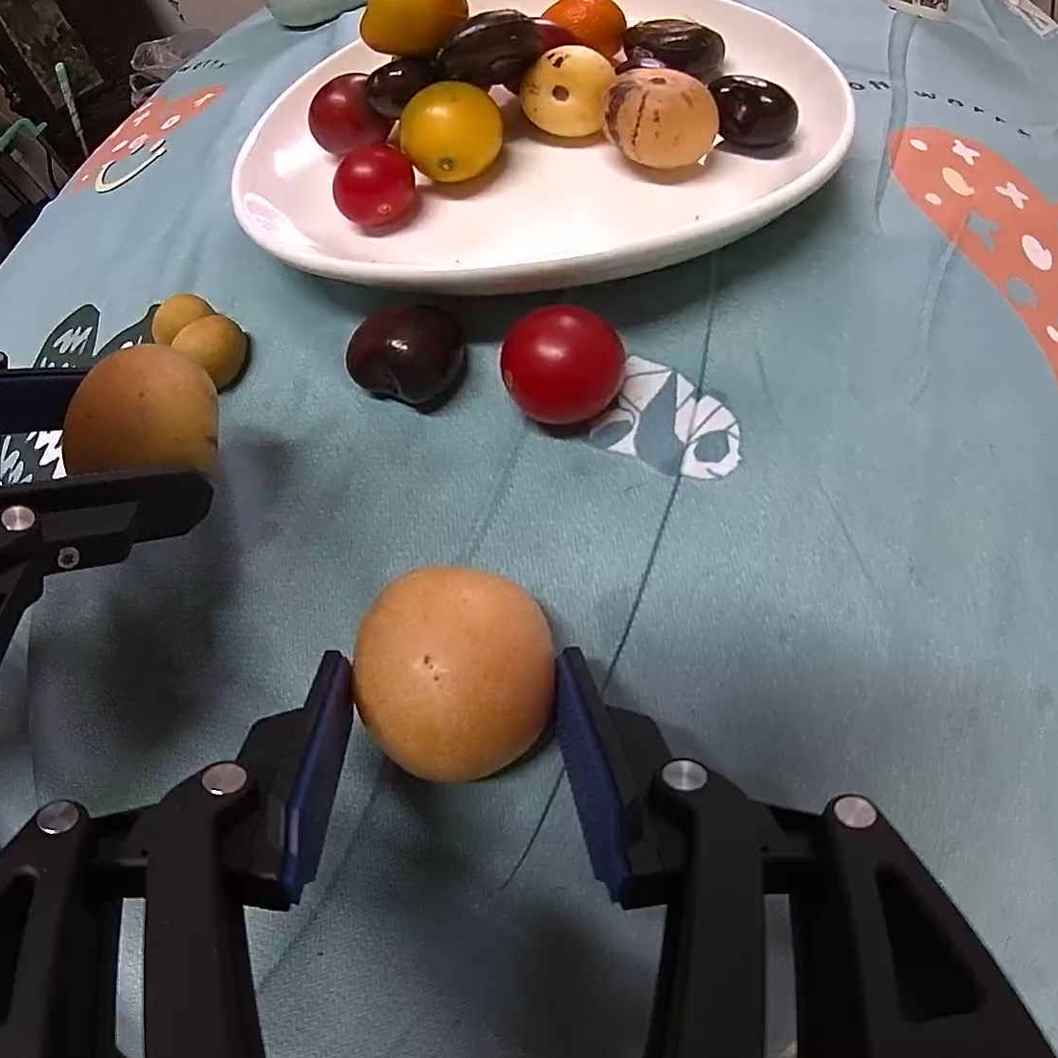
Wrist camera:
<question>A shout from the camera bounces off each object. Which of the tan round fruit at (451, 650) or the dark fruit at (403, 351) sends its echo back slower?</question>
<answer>the dark fruit</answer>
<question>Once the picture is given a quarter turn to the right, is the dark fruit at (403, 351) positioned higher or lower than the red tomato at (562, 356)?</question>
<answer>higher</answer>
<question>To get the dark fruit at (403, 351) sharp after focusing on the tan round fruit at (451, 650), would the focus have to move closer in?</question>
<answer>no</answer>
